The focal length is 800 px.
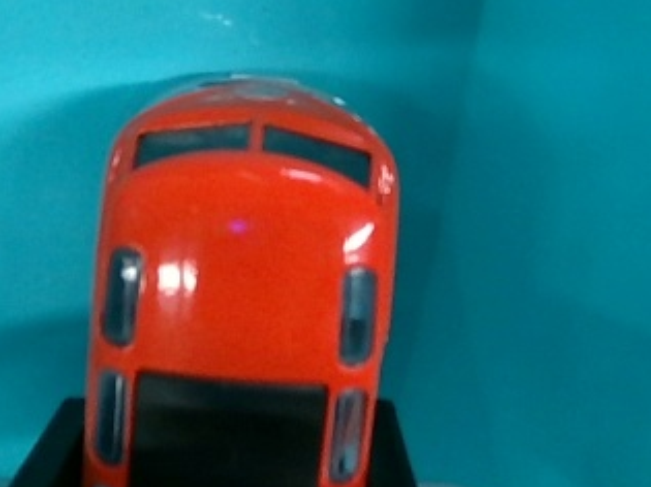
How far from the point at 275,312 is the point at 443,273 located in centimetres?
9.3

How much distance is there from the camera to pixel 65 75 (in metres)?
0.150

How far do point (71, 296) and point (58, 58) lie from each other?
0.053 m

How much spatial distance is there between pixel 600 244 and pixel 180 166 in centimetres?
8.8

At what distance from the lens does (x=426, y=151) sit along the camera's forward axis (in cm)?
19.1

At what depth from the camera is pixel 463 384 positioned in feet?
0.656

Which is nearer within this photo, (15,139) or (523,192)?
(15,139)

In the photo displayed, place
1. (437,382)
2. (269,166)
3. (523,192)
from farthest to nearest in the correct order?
(437,382), (523,192), (269,166)

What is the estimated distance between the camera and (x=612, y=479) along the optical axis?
164 mm

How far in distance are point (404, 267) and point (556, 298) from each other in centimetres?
4.4

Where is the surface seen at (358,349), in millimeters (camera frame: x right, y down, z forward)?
(5, 15, 122)

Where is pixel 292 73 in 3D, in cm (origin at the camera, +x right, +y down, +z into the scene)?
(-0.7, -3.7, 16.9)

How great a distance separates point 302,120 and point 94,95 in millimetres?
54

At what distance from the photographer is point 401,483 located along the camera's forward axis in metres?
0.131

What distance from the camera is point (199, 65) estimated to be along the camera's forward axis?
160mm

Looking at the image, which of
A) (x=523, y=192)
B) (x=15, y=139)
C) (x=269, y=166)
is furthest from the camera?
(x=523, y=192)

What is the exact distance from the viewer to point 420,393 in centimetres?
21.6

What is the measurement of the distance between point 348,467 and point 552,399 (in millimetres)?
67

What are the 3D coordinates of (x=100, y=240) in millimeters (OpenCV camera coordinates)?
(-34, -1, 121)

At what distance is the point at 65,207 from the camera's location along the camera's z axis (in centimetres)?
16.3

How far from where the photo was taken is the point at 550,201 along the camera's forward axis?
6.65 inches

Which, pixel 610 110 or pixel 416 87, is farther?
pixel 416 87

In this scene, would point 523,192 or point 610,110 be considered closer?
point 610,110
